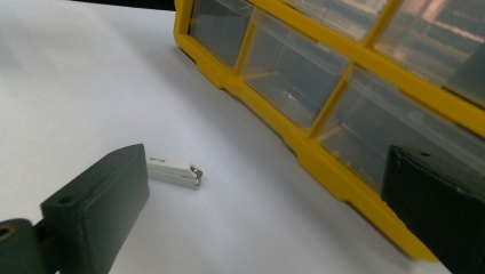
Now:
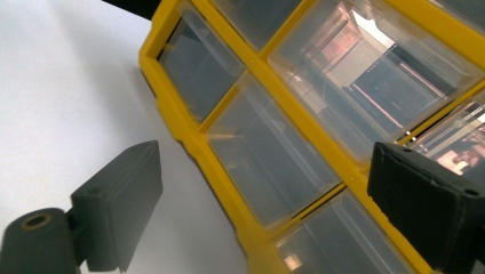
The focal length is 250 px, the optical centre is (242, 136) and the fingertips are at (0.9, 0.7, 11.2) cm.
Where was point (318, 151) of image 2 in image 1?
[327, 46]
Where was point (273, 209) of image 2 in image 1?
[307, 112]
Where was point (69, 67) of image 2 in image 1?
[129, 57]
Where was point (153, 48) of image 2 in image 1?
[183, 25]
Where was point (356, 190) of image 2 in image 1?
[362, 61]
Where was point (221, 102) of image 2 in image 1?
[244, 43]
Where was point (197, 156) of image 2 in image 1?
[239, 94]
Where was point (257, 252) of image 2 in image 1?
[304, 148]
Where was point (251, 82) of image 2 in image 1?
[262, 16]
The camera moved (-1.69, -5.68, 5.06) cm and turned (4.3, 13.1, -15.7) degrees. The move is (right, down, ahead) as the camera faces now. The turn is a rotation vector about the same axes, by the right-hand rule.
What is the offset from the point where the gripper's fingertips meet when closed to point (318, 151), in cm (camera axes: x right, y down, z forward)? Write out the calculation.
Same point in image 1: (327, 46)
Lens distortion: small
Without the rotation = (327, 46) rotated by (-4.3, -13.1, 15.7) degrees = (283, 88)
Disparity in y = 88 - 151 = -63 px
Pixels from centre = 88 - 136 = -48 px
Depth = (focal length * move down - pixels from centre * move ahead) / disparity = (250 * (-5.68) - (-48) * 5.06) / (-63) = (-1420 - (-242.88)) / (-63) = -1177.12 / (-63) = 18.7 cm
Right of the camera = (x - centre x) * depth / focal length = (318 - 242) * 18.7 / 250 = 5.7 cm
Down from the camera = (y - centre y) * depth / focal length = (151 - 136) * 18.7 / 250 = 1.1 cm
From the fingertips = (right, down, depth) - fingertips = (5.7, 1.1, 18.7) - (0.9, 0.7, 11.2) = (4.8, 0.4, 7.5) cm
Would the fingertips close on that exact spot? no
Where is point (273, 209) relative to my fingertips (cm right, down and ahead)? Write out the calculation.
Same point in image 1: (307, 112)
Lens distortion: small
Without the rotation = (307, 112) rotated by (-4.3, -13.1, 15.7) degrees = (250, 141)
Disparity in y = 141 - 209 = -68 px
Pixels from centre = 141 - 136 = 5 px
Depth = (focal length * move down - pixels from centre * move ahead) / disparity = (250 * (-5.68) - 5 * 5.06) / (-68) = (-1420 - 25.3) / (-68) = -1445.3 / (-68) = 21.3 cm
Right of the camera = (x - centre x) * depth / focal length = (273 - 242) * 21.3 / 250 = 2.6 cm
Down from the camera = (y - centre y) * depth / focal length = (209 - 136) * 21.3 / 250 = 6.2 cm
From the fingertips = (right, down, depth) - fingertips = (2.6, 6.2, 21.3) - (0.9, 0.7, 11.2) = (1.7, 5.5, 10.1) cm
Would the fingertips close on that exact spot? no
